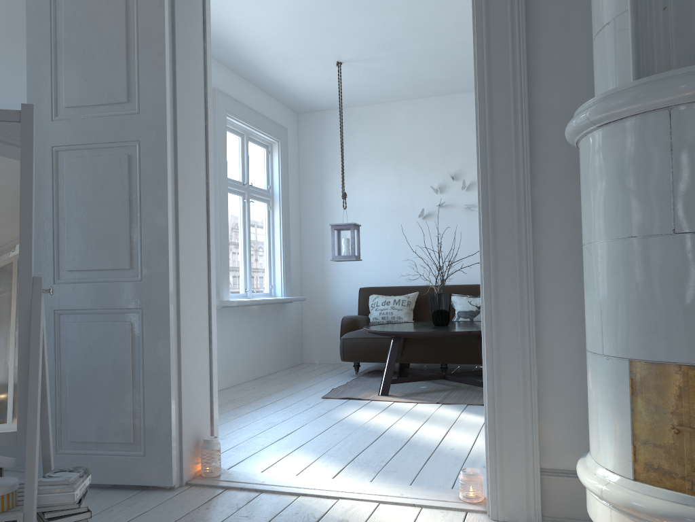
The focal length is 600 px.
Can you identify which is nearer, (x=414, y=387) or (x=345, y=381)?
(x=414, y=387)

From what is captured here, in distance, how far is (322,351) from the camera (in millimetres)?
6664

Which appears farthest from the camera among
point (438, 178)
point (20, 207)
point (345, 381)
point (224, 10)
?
point (438, 178)

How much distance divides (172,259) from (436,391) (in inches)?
110

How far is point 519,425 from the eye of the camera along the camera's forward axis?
2.11 metres

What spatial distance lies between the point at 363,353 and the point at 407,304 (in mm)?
755

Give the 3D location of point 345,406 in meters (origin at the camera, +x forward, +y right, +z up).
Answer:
(4.25, -0.01, -0.95)

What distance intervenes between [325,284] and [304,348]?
29.8 inches

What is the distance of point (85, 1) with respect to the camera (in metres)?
2.64

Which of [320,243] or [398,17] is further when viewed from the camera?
[320,243]

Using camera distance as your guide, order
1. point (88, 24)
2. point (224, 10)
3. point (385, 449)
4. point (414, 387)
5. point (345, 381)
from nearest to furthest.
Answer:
point (88, 24) → point (385, 449) → point (224, 10) → point (414, 387) → point (345, 381)

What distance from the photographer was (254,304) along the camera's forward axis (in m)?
5.53

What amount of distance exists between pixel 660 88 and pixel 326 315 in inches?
212

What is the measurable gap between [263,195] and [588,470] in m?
4.72

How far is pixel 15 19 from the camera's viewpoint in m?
2.96

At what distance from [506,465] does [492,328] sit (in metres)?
0.48

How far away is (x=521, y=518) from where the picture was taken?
2101 millimetres

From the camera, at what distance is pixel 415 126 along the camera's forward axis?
6.37m

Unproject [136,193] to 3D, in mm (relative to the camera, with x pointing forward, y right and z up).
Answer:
(2584, -908, 337)

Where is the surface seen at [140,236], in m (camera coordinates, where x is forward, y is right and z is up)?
(2.57, -0.88, 0.15)

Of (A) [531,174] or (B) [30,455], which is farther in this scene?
(A) [531,174]

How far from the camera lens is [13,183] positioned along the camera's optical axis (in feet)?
6.67

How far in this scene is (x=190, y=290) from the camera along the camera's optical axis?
8.82 ft
